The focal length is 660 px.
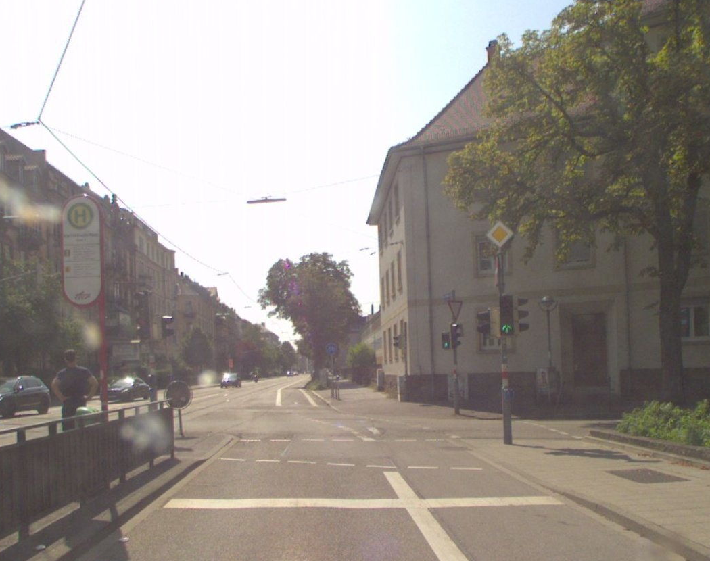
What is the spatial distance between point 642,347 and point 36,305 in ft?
110

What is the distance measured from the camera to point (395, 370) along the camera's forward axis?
32.2m

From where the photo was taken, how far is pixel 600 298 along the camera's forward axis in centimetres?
2483

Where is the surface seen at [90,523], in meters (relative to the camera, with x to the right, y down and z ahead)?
(-2.54, 2.28, 5.89)

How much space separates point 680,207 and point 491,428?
9611 millimetres

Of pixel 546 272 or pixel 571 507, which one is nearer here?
pixel 571 507

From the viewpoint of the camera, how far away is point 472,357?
26.3 m

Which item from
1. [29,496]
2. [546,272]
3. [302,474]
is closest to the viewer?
[29,496]

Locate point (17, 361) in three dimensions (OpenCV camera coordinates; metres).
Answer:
(-20.52, 4.83, 38.39)

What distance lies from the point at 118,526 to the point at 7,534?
4.29 feet

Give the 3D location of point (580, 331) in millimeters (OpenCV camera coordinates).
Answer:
(8585, 2040, 25648)

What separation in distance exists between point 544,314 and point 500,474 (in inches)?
662

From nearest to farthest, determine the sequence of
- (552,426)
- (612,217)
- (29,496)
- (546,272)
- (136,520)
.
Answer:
(29,496) < (136,520) < (552,426) < (612,217) < (546,272)

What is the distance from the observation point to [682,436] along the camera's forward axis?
10.7 m

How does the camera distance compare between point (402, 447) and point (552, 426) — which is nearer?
point (402, 447)

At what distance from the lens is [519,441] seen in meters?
13.8

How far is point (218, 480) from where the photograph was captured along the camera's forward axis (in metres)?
8.88

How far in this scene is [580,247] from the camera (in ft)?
82.4

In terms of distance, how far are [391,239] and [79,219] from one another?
25077 millimetres

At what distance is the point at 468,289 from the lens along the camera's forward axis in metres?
26.7

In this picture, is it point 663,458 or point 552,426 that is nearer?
point 663,458

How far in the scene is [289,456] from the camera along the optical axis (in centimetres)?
1163

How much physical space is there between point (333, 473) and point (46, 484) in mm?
4780
